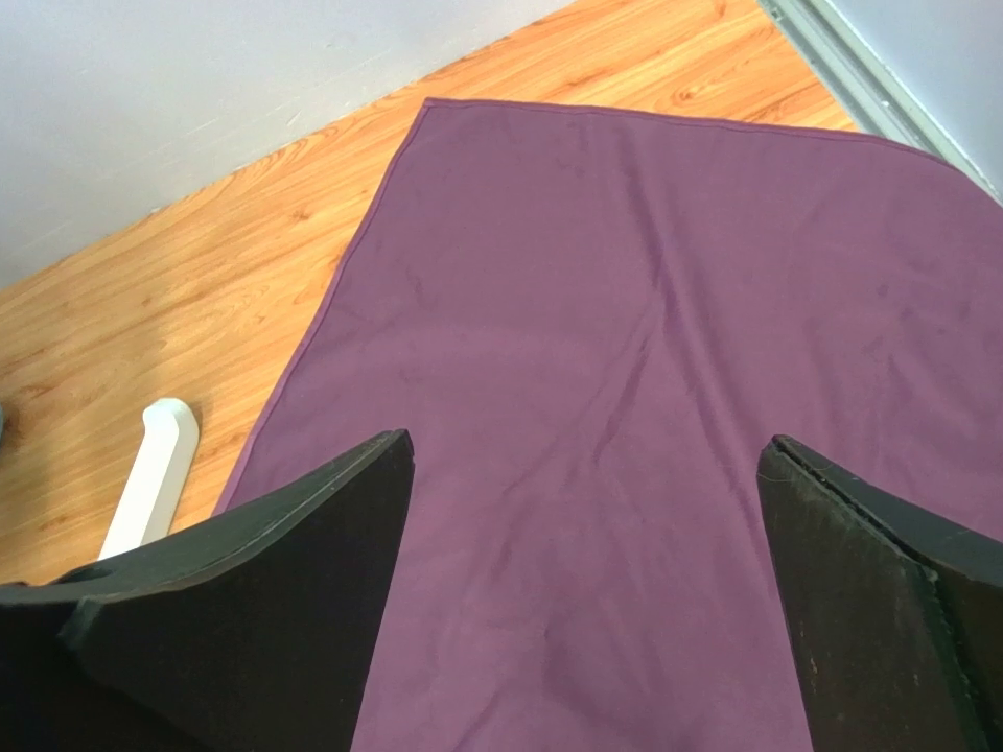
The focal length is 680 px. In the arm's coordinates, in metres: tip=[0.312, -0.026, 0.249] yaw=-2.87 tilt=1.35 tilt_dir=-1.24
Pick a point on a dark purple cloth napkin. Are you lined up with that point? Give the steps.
Dark purple cloth napkin: at (640, 290)
Spot straight below the gripper: (701, 599)
Error right in the picture ≈ -0.024 m
Error up in the picture ≈ 0.190 m
Picture right, in the arm's axes = (cos(yaw), sin(yaw)) = (cos(-2.87), sin(-2.87)) = (-0.963, -0.268)
Picture up, in the arm's axes = (-sin(yaw), cos(yaw)) = (0.268, -0.963)
Move = error right × picture right + error up × picture up = -0.024 × (-0.963, -0.268) + 0.190 × (0.268, -0.963) = (0.074, -0.177) m
New position = tip + move = (0.312, -0.026) + (0.074, -0.177) = (0.386, -0.203) m
Distance to move = √(0.074² + (-0.177)²) = 0.192 m
Lined up (within 0.02 m)? 0.192 ≥ 0.02, so no
